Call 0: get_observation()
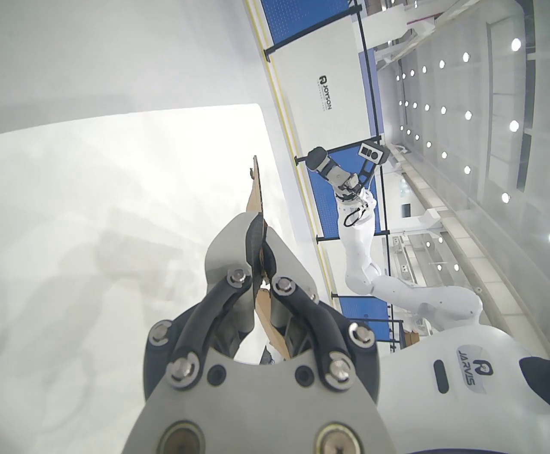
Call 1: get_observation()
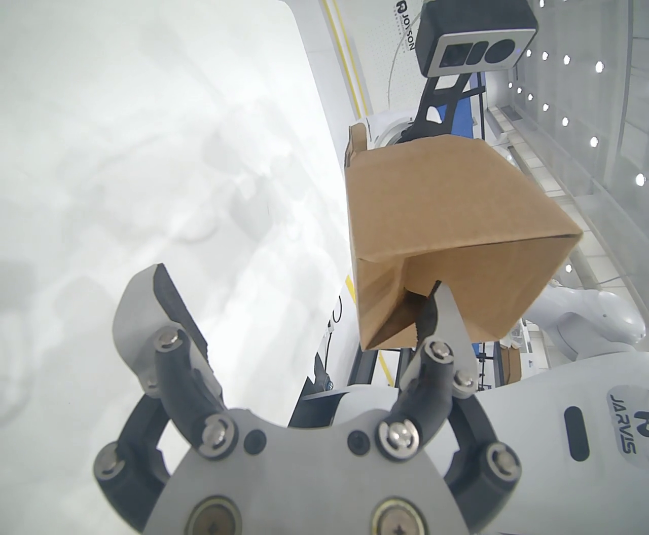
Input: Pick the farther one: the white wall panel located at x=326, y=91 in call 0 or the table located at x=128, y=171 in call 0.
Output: The white wall panel
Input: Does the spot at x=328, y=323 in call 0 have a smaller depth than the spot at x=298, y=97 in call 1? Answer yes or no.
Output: Yes
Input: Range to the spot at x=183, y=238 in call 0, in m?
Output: Roughly 0.34 metres
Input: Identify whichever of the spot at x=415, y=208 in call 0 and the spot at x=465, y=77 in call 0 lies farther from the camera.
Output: The spot at x=415, y=208 in call 0
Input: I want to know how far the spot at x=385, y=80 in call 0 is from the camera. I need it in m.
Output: Roughly 5.31 metres
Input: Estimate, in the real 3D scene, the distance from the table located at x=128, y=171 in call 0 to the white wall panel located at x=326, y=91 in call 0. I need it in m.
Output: Roughly 3.05 metres
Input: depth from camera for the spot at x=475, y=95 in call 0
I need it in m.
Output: Roughly 3.42 metres
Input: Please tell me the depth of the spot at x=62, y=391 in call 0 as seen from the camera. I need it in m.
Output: Roughly 0.17 metres
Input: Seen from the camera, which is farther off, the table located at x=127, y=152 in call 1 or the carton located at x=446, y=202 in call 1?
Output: The table
